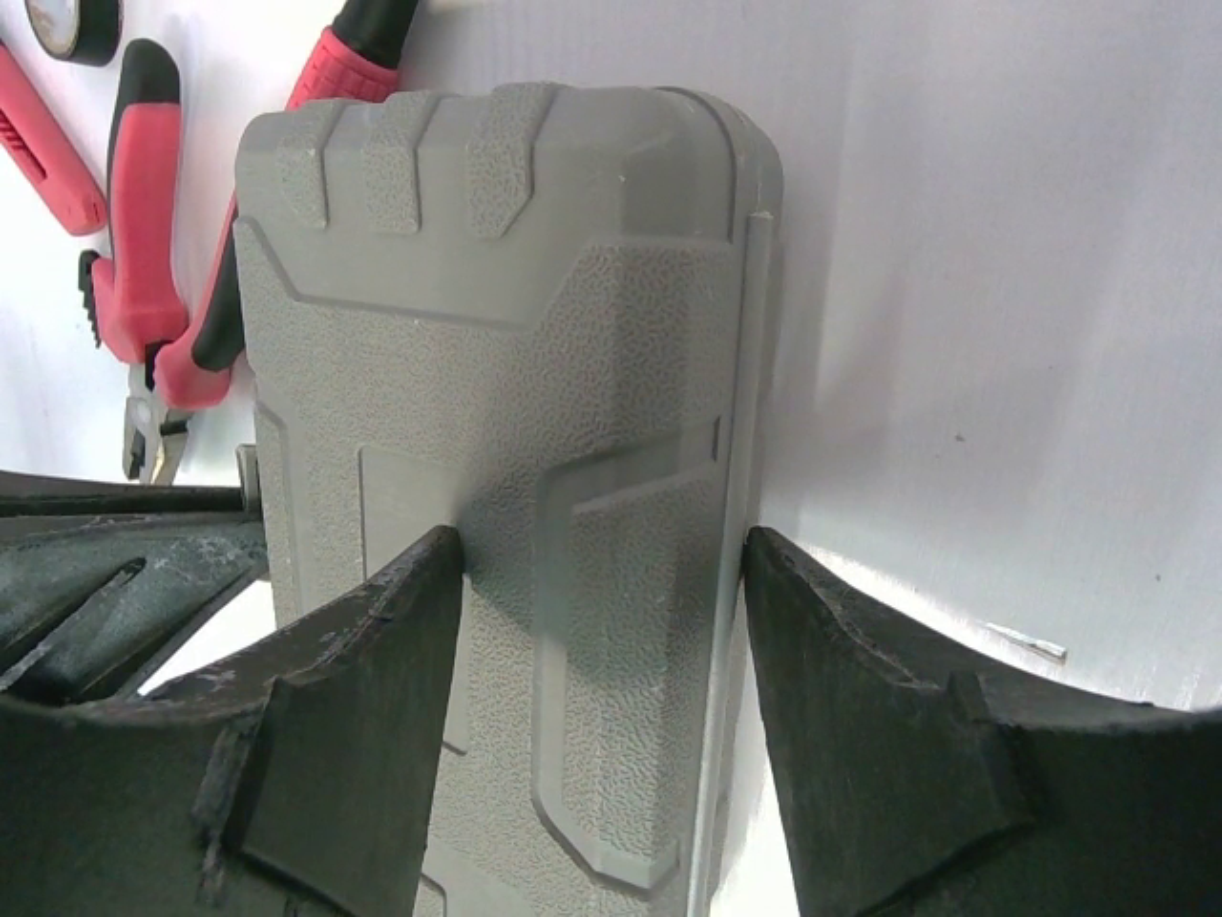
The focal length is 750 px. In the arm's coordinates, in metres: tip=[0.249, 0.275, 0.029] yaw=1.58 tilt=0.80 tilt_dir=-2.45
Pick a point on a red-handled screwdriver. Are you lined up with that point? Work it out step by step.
Red-handled screwdriver: at (354, 62)
Going straight down, the gripper lands at: (607, 542)
Error right in the image ≈ -0.083 m
Error up in the image ≈ 0.098 m
Image right, in the arm's axes = (cos(yaw), sin(yaw)) = (cos(1.58), sin(1.58)) = (-0.009, 1.000)
Image up, in the arm's axes = (-sin(yaw), cos(yaw)) = (-1.000, -0.009)
Move = error right × image right + error up × image up = -0.083 × (-0.009, 1.000) + 0.098 × (-1.000, -0.009) = (-0.097, -0.084) m
New position = tip + move = (0.249, 0.275) + (-0.097, -0.084) = (0.152, 0.191) m
Distance to move = √((-0.097)² + (-0.084)²) = 0.128 m
Lined up (within 0.02 m)? 0.128 ≥ 0.02, so no
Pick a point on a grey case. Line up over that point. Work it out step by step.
Grey case: at (506, 291)
Going straight down, the gripper lands at: (607, 542)
Error right in the image ≈ -0.005 m
Error up in the image ≈ 0.051 m
Image right, in the arm's axes = (cos(yaw), sin(yaw)) = (cos(1.58), sin(1.58)) = (-0.009, 1.000)
Image up, in the arm's axes = (-sin(yaw), cos(yaw)) = (-1.000, -0.009)
Move = error right × image right + error up × image up = -0.005 × (-0.009, 1.000) + 0.051 × (-1.000, -0.009) = (-0.051, -0.005) m
New position = tip + move = (0.249, 0.275) + (-0.051, -0.005) = (0.198, 0.270) m
Distance to move = √((-0.051)² + (-0.005)²) = 0.051 m
Lined up to begin with (within 0.02 m)? 0.051 ≥ 0.02, so no
